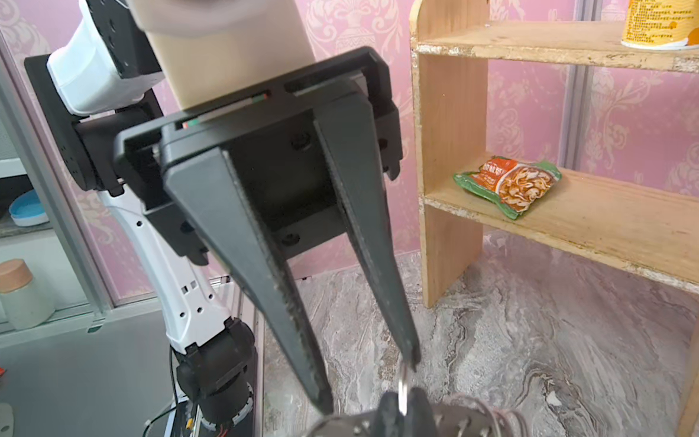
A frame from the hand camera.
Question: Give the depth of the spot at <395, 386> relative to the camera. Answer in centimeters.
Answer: The depth is 60 cm.

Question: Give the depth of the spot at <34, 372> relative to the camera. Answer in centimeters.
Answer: The depth is 74 cm.

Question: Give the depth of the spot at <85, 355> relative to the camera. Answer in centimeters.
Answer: The depth is 76 cm.

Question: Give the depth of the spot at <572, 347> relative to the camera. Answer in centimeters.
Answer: The depth is 59 cm.

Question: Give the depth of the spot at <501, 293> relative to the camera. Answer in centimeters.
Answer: The depth is 72 cm.

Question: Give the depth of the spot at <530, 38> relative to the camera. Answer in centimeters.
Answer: The depth is 44 cm.

